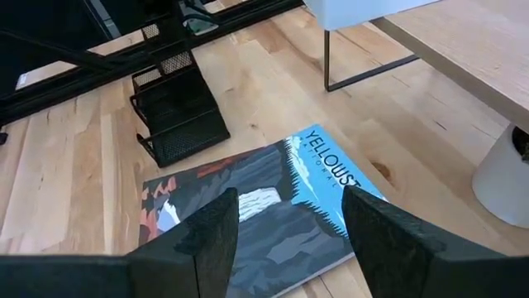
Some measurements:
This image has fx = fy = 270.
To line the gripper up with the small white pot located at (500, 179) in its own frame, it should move 0.19 m right and 0.05 m down.
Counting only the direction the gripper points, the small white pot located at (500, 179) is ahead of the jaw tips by 0.11 m.
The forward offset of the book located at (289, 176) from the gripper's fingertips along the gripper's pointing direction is 0.18 m.
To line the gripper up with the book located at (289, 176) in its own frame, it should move 0.02 m right and 0.08 m down.
